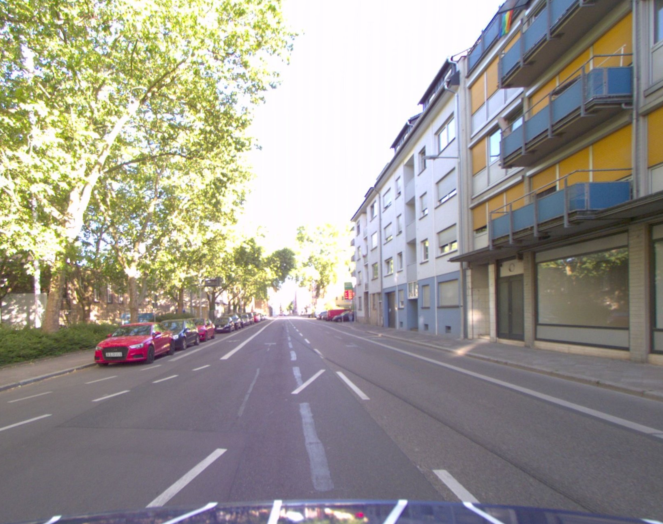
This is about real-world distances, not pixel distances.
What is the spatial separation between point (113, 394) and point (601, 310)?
1562 centimetres

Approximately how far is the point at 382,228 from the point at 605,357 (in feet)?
77.8

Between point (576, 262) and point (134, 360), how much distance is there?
1443 cm

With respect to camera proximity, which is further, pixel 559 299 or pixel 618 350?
pixel 559 299

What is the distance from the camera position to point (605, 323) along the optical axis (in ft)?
46.2

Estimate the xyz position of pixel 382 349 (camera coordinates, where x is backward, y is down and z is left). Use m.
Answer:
(-16.23, 3.87, -2.09)

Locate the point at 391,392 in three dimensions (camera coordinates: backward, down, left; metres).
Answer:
(-7.57, 2.71, -1.19)

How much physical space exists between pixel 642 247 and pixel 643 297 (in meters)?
1.22

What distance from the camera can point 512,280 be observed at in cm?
1520

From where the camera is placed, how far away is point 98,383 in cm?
866

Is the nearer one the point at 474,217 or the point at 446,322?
the point at 474,217

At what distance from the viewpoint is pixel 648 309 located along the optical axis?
998cm

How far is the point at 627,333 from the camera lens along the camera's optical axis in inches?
413

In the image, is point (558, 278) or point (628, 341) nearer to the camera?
point (628, 341)

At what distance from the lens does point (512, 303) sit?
15.1 m

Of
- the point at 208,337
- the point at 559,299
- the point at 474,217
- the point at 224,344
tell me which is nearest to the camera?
the point at 559,299

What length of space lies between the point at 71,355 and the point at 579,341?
58.3ft

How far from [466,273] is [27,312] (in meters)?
39.1

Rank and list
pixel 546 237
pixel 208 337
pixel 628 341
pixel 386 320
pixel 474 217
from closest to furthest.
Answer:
pixel 628 341 → pixel 546 237 → pixel 474 217 → pixel 208 337 → pixel 386 320

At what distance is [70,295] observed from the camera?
37.5 meters

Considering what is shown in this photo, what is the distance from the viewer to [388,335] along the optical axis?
24.0 metres

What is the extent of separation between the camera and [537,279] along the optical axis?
13930 millimetres

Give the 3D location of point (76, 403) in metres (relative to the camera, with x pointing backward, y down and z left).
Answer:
(-6.56, 2.86, 5.24)
